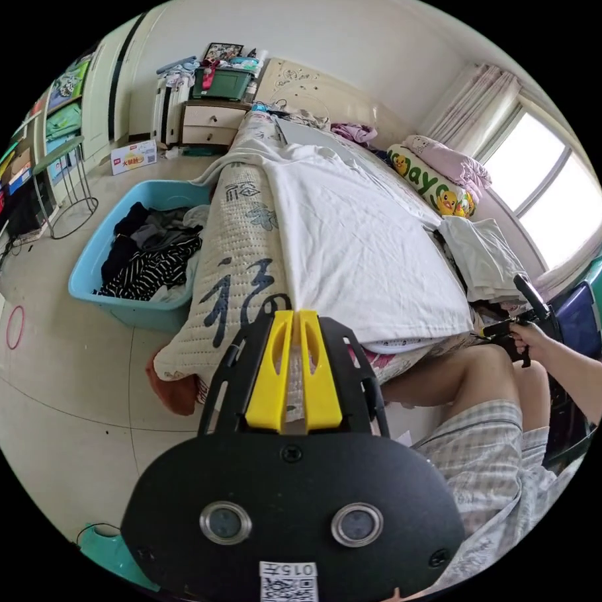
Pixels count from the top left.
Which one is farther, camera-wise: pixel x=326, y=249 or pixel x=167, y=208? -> pixel x=167, y=208
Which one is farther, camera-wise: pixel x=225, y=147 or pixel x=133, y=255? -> pixel x=225, y=147
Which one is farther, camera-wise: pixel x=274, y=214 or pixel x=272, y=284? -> pixel x=274, y=214
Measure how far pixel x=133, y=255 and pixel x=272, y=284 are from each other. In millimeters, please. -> 594
